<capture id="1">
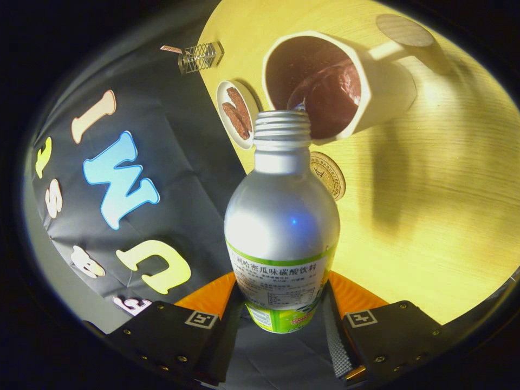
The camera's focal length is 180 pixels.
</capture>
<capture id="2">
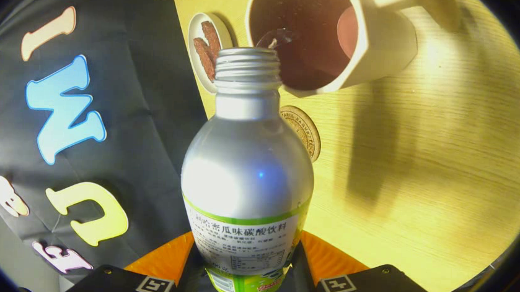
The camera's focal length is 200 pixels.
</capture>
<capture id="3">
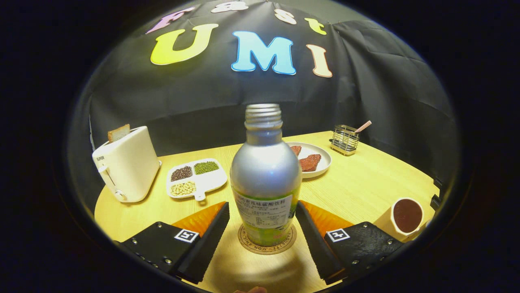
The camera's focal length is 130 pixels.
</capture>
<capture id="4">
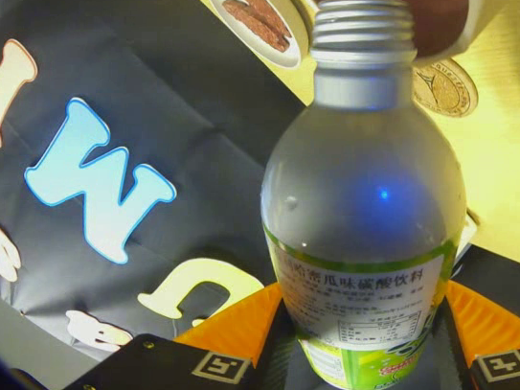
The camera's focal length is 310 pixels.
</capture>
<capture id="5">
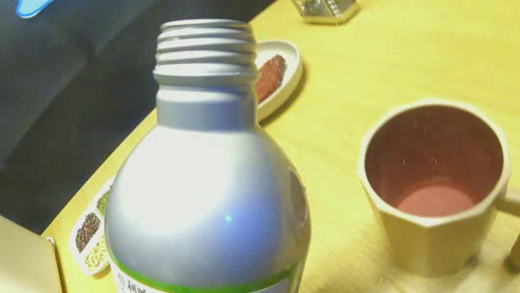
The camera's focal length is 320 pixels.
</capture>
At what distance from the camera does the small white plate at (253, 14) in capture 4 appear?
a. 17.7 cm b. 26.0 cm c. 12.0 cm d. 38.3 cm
d
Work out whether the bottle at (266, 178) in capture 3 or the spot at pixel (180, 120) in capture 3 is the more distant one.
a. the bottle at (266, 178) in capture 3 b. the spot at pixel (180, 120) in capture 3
b
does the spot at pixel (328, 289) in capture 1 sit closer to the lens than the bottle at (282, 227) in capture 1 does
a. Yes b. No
b
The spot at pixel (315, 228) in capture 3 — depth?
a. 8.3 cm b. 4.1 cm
a
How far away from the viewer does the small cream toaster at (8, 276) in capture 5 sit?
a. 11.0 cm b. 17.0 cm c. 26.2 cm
c
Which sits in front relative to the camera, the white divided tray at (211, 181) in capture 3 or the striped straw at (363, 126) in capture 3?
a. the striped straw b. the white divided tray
b
